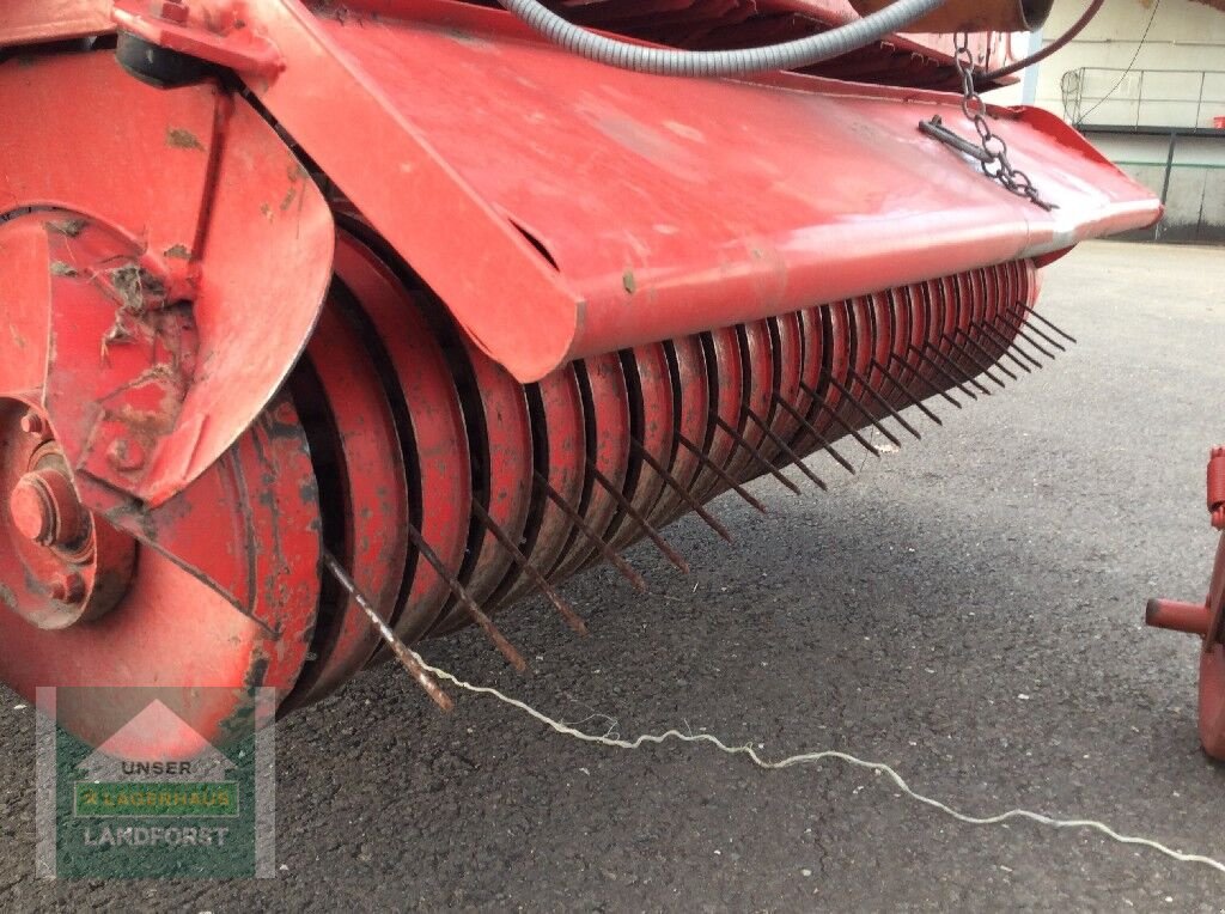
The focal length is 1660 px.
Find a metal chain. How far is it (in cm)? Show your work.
Pixel: (986, 135)
Opposite edges: (955, 37), (1042, 208)
Span in pixels = √((1042 - 955)² + (208 - 37)²) = 192 px
Real span ≈ 22.6 cm
Distance = focal length × real span / span in pixels = 1660 × 22.6 / 192 = 195.4 cm
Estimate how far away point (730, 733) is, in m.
1.69
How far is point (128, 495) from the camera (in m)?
1.11
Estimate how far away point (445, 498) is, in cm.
126.5
